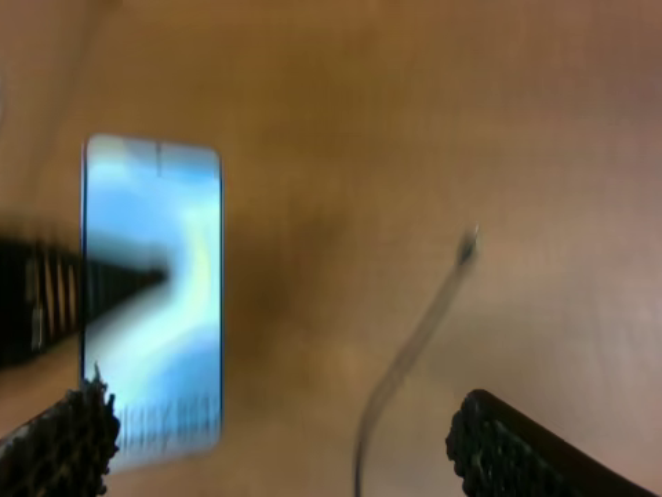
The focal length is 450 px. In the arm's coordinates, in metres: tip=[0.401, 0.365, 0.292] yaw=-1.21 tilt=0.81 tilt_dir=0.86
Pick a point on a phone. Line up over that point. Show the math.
Phone: at (151, 180)
Spot straight below the gripper: (466, 379)
Error right in the picture: about -0.118 m
Error up in the picture: about 0.101 m
Picture right, in the arm's axes = (cos(yaw), sin(yaw)) = (cos(-1.21), sin(-1.21)) = (0.353, -0.936)
Picture up, in the arm's axes = (-sin(yaw), cos(yaw)) = (0.936, 0.353)
Move = error right * picture right + error up * picture up = -0.118 * (0.353, -0.936) + 0.101 * (0.936, 0.353) = (0.053, 0.146) m
New position = tip + move = (0.401, 0.365) + (0.053, 0.146) = (0.454, 0.511) m
Distance to move = sqrt(0.053^2 + 0.146^2) = 0.155 m
Lined up to begin with (within 0.02 m)? 0.155 >= 0.02, so no
